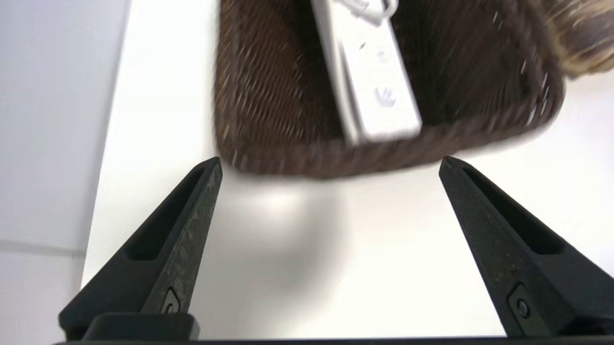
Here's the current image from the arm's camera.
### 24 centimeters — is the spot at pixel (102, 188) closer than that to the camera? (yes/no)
No

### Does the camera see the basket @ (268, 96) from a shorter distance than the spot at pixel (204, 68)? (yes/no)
Yes

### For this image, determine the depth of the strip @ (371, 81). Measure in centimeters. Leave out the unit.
23.5

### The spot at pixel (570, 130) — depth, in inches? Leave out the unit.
10.0

